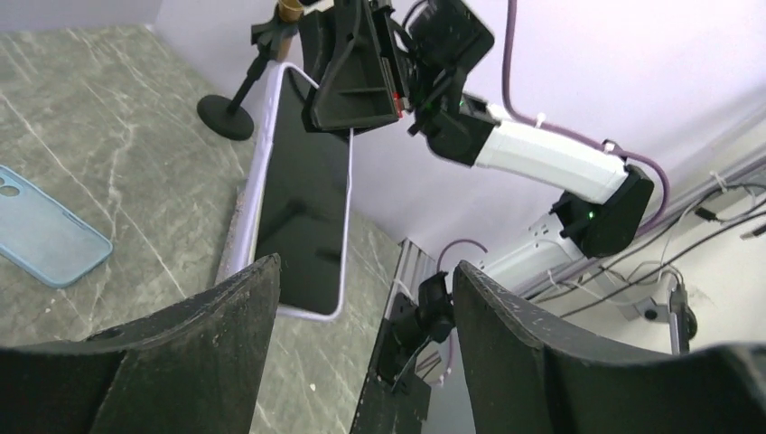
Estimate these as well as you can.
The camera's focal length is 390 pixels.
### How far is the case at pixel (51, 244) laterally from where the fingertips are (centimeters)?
left 34.6 cm

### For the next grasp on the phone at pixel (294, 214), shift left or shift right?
left

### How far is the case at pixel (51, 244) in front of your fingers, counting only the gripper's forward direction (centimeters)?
15.4 cm

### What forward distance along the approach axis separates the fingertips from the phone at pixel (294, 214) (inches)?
2.3 in

